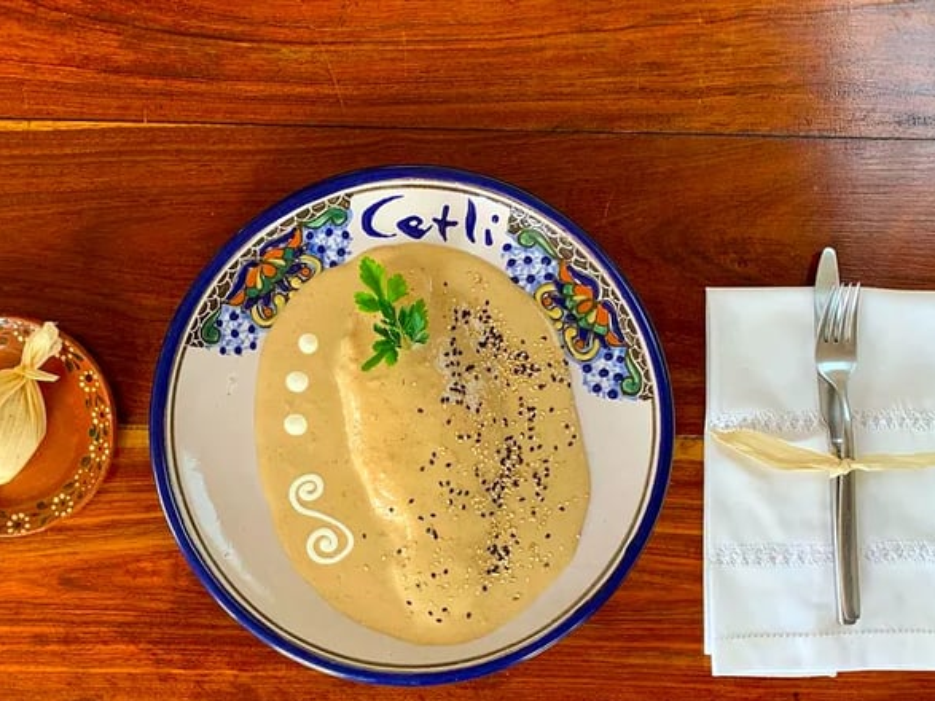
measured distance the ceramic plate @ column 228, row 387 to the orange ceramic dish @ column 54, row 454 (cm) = 11.1
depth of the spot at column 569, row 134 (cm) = 89.6
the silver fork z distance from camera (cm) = 87.4
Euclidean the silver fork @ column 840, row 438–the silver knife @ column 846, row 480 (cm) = 2.5
